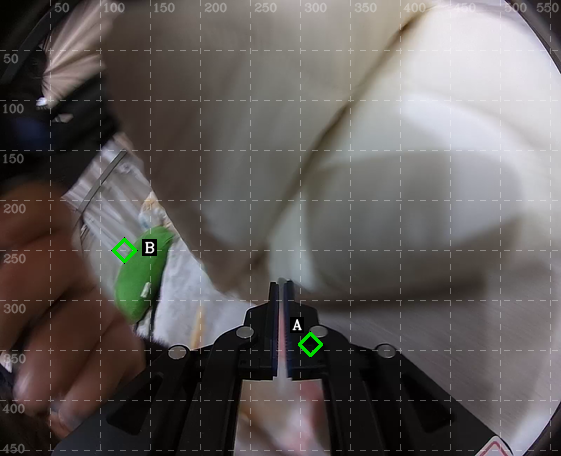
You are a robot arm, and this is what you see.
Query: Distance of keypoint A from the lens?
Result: About 7.1cm from the camera.
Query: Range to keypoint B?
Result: 75.7cm, roughly.
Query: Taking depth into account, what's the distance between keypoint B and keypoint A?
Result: My estimate is 96.5cm.
